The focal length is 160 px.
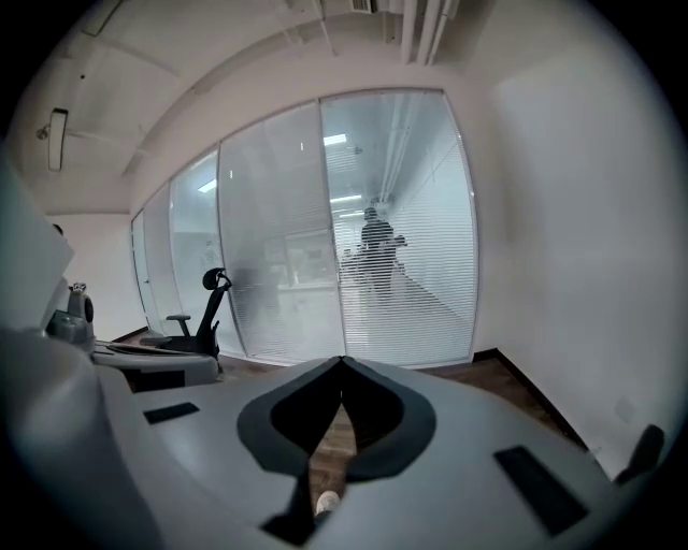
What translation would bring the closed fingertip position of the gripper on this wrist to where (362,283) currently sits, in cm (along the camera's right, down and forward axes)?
(14.3, 0.2, 106.5)

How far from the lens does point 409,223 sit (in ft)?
3.482

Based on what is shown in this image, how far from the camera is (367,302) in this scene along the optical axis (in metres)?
1.188

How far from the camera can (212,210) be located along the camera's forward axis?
130.3cm

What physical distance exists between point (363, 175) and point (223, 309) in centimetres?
182.4

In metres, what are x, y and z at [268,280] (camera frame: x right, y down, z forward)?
(-0.640, 0.045, 1.297)

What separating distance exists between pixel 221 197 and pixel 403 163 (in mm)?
1633

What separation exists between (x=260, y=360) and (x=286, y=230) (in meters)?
1.333

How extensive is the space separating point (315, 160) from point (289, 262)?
2.701 feet

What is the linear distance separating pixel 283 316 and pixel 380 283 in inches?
33.59

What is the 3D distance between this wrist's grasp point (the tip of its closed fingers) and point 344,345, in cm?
127.6

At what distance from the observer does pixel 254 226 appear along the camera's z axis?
4.084 feet

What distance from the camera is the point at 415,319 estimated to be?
1147 mm

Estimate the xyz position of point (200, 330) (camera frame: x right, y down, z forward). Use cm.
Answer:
(-109.9, 42.0, 96.9)

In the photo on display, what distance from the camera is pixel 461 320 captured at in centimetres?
108.5

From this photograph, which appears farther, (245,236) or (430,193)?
(245,236)

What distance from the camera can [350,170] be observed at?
106.2cm

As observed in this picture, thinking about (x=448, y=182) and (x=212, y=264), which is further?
(x=212, y=264)

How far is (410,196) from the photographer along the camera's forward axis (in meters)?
1.030

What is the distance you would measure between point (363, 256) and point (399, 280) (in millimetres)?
311

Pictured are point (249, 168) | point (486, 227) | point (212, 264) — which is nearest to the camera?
point (486, 227)

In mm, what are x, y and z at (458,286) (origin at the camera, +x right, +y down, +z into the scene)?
(848, 79, 1058)

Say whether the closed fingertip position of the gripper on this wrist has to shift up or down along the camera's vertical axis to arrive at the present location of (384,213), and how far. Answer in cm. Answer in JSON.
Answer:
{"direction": "up", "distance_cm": 49.0}

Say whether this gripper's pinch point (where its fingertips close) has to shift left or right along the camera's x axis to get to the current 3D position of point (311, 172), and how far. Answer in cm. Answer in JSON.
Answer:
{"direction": "left", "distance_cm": 24.3}

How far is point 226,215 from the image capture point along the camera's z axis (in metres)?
1.283

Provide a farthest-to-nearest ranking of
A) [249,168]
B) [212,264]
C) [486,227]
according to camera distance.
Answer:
[212,264] → [249,168] → [486,227]
